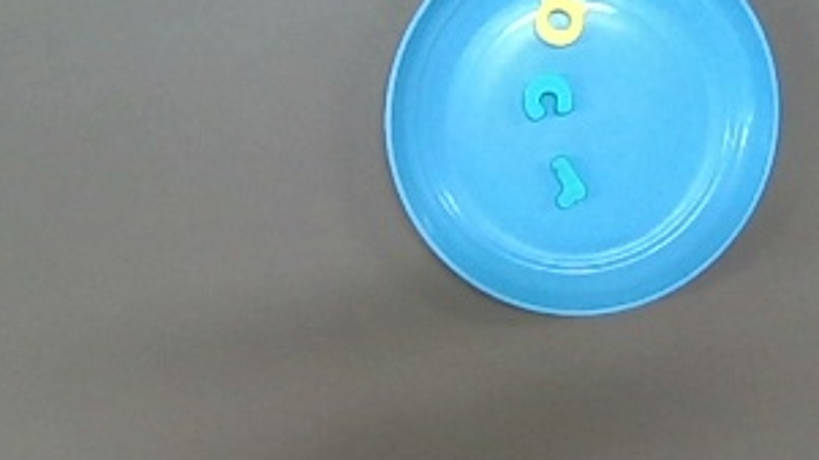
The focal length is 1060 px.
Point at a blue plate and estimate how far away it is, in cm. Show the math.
Position in the image: (583, 96)
Endpoints: (387, 115), (776, 115)
Apparent span = 776 - 387 = 389 px
Physical span: about 19.5 cm
Depth = focal length * physical span / apparent span = 1060 * 19.5 / 389 = 53.1 cm
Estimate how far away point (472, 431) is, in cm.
59.2
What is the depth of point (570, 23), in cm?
53.1
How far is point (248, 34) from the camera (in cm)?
53.4
